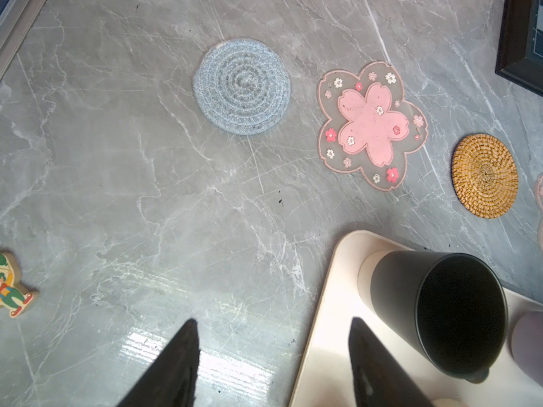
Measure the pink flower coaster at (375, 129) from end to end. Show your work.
Real span ≈ 15.0 cm
Edges: (372, 62), (372, 186)
Span in the image = 186 − 62 = 124 px
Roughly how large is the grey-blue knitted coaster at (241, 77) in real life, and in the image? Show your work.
Real span ≈ 10.3 cm
Edges: (201, 63), (285, 110)
Span in the image = √((285 − 201)² + (110 − 63)²) = 96 px
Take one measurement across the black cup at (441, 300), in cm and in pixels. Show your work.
Real span ≈ 8.8 cm
Edges: (407, 341), (478, 258)
Span in the image = √((478 − 407)² + (341 − 258)²) = 109 px
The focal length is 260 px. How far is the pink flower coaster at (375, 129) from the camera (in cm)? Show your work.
Depth = focal length × real span ÷ span in the image = 260 × 15.0 ÷ 124 = 31.5 cm
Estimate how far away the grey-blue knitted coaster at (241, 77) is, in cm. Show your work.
Depth = focal length × real span ÷ span in the image = 260 × 10.3 ÷ 96 = 27.9 cm
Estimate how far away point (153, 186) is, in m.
0.268
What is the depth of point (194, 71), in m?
0.289
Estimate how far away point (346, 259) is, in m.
0.297
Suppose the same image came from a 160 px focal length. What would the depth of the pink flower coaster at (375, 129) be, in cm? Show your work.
Depth = focal length × real span ÷ span in the image = 160 × 15.0 ÷ 124 = 19.4 cm
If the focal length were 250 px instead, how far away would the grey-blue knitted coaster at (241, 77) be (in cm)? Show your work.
Depth = focal length × real span ÷ span in the image = 250 × 10.3 ÷ 96 = 26.8 cm
